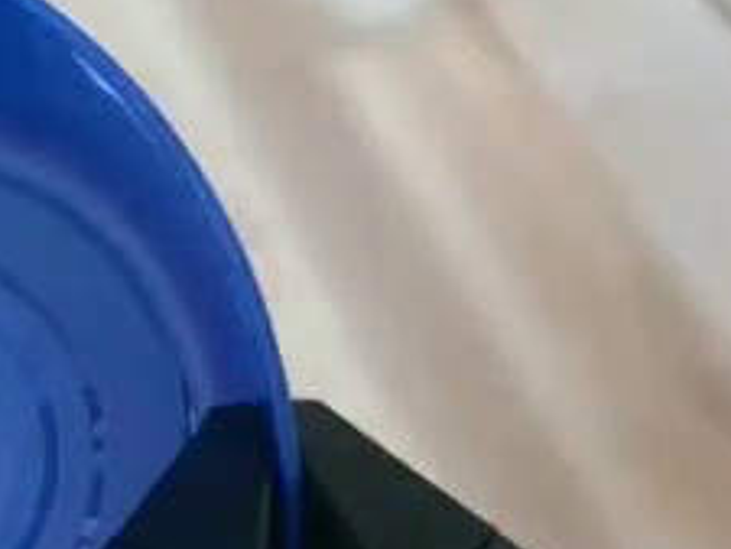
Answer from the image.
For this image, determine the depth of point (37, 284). 14.0 cm.
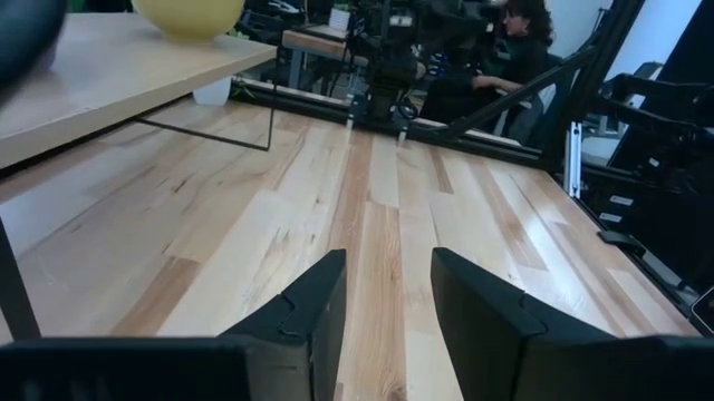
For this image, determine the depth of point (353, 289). 32.8 cm.
